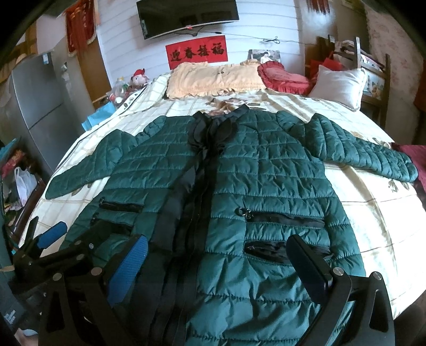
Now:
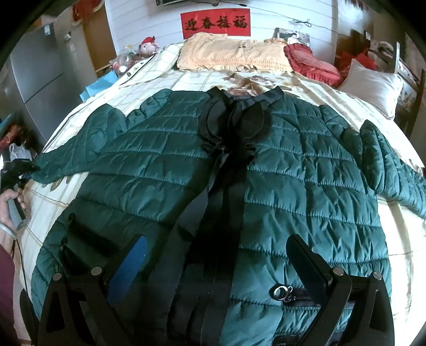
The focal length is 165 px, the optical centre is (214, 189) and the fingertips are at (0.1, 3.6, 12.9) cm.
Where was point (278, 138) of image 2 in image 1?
[241, 139]
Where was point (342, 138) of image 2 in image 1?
[290, 129]
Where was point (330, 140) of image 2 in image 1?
[280, 133]
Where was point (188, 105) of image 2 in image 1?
[180, 126]
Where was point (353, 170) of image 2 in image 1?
[297, 148]
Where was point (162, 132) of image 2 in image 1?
[164, 144]
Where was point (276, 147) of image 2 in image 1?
[239, 144]
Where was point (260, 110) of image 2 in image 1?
[229, 123]
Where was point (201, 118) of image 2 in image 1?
[189, 133]
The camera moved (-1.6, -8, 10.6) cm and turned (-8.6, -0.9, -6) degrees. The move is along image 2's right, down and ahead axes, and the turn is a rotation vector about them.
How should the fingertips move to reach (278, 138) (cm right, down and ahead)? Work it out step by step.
Match in image 1: (241, 139)
Lens distortion: too large to triangulate
Depth by eye ~ 22.3 cm
Right of the camera ~ 9.5 cm
Down from the camera ~ -7.5 cm
From the fingertips = (right, down, depth) - fingertips = (9.5, -7.5, 22.3) - (0.1, 3.6, 12.9) = (9.4, -11.1, 9.4) cm
Between the fingers? no
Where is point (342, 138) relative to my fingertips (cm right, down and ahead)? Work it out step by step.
Match in image 1: (290, 129)
Lens distortion: too large to triangulate
Depth by eye ~ 20.0 cm
Right of the camera ~ 21.0 cm
Down from the camera ~ -8.3 cm
From the fingertips = (right, down, depth) - fingertips = (21.0, -8.3, 20.0) - (0.1, 3.6, 12.9) = (20.9, -11.9, 7.1) cm
Between the fingers? no
